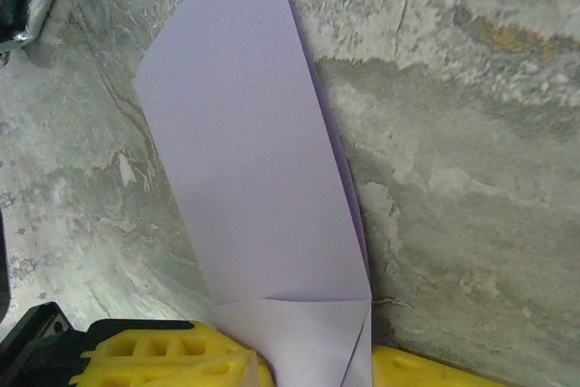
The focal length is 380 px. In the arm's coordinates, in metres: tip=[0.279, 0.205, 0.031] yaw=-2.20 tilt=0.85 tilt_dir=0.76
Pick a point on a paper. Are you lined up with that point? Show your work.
Paper: pixel (254, 161)
Spot straight below the gripper: (350, 341)
Error right in the image ≈ -0.039 m
Error up in the image ≈ 0.046 m
Image right, in the arm's axes = (cos(yaw), sin(yaw)) = (cos(-2.20), sin(-2.20)) = (-0.589, -0.808)
Image up, in the arm's axes = (-sin(yaw), cos(yaw)) = (0.808, -0.589)
Move = error right × image right + error up × image up = -0.039 × (-0.589, -0.808) + 0.046 × (0.808, -0.589) = (0.060, 0.004) m
Goal = tip + move = (0.279, 0.205) + (0.060, 0.004) = (0.339, 0.209) m
Length of the move = √(0.060² + 0.004²) = 0.060 m
Lined up (within 0.02 m)? 0.060 ≥ 0.02, so no
